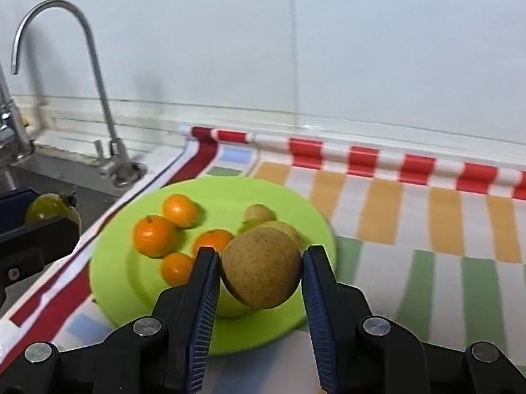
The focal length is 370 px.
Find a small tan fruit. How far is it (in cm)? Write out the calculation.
Position in the image: (263, 260)
Endpoints: (239, 235), (286, 299)
Apparent size = √((286 - 239)² + (299 - 235)²) = 79 px
Actual size ≈ 2.5 cm
Distance from the camera = focal length × actual size / apparent size = 370 × 2.5 / 79 = 11.7 cm
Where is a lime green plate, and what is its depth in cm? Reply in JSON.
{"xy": [127, 282], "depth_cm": 29.2}
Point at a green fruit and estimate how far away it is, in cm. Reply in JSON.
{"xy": [46, 206], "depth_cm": 14.8}
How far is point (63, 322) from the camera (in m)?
0.264
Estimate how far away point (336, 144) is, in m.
0.423
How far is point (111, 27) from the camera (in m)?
0.485
